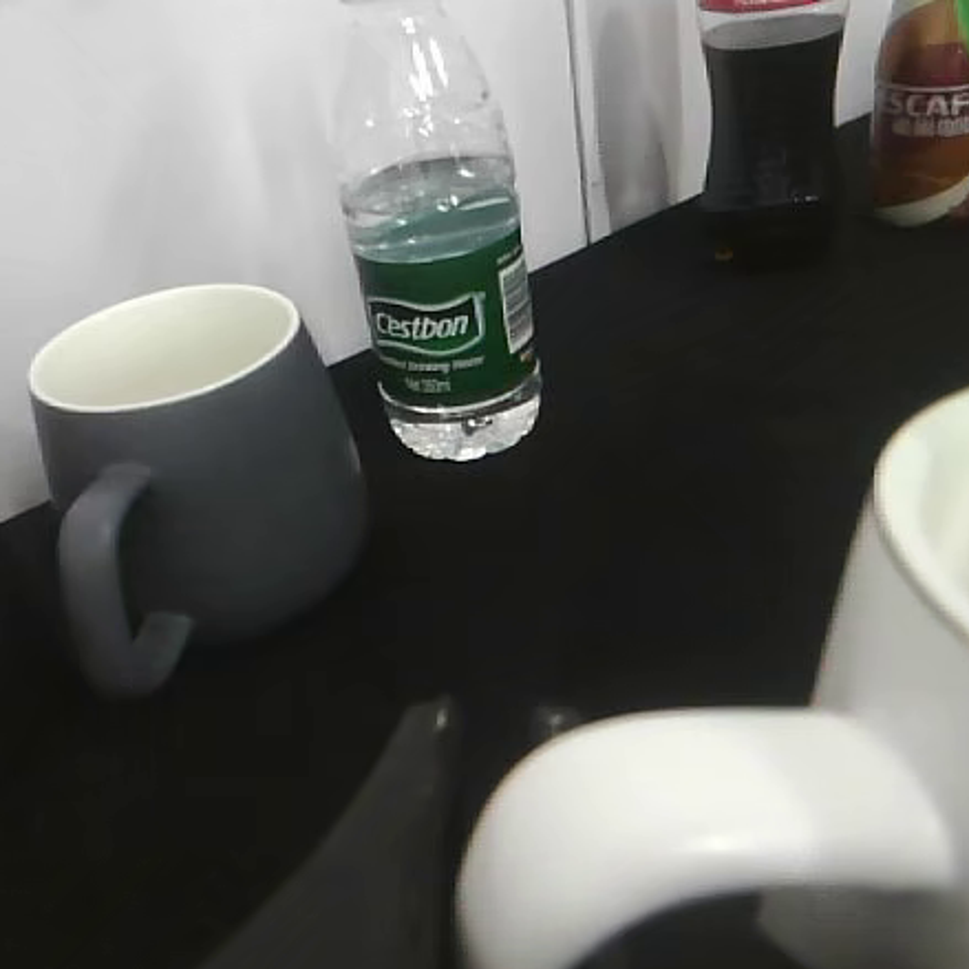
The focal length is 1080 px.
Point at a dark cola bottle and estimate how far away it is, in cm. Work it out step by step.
Pixel: (764, 122)
Opposite edges: (711, 132), (835, 132)
Span in the image = 835 - 711 = 124 px
Physical span ≈ 4.8 cm
Depth = focal length × physical span / span in the image = 1080 × 4.8 / 124 = 41.8 cm
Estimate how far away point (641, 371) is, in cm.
40.5
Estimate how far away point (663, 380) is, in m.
0.398
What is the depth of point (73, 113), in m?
0.373
